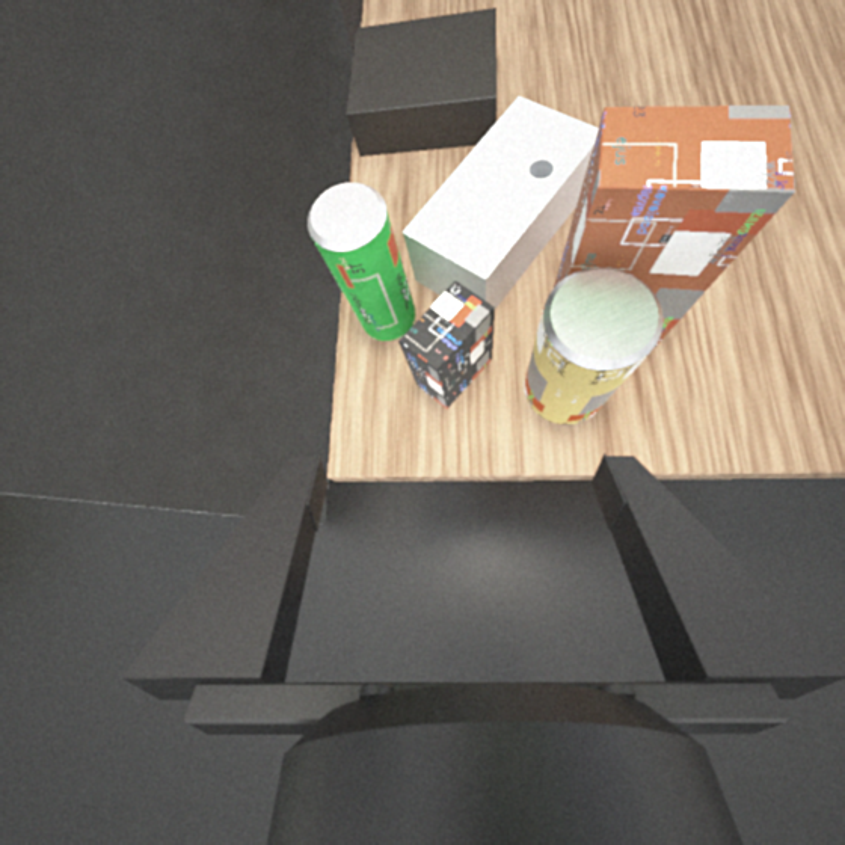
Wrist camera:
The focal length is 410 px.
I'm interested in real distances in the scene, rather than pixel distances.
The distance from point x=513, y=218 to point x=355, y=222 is 0.137 metres.
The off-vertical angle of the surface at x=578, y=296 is 90 degrees.
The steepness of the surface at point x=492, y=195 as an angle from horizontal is 0 degrees.
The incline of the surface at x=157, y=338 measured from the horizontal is 90 degrees.
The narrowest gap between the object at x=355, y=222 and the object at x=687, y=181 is 0.121 metres.
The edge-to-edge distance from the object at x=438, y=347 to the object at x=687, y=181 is 0.052 metres.
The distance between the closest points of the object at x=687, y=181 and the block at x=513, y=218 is 0.031 metres.
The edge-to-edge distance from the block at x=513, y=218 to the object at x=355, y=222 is 0.020 metres.
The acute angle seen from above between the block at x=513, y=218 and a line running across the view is 52 degrees.
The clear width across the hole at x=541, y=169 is 0.020 metres.
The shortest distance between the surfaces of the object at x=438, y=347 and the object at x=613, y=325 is 0.033 metres.
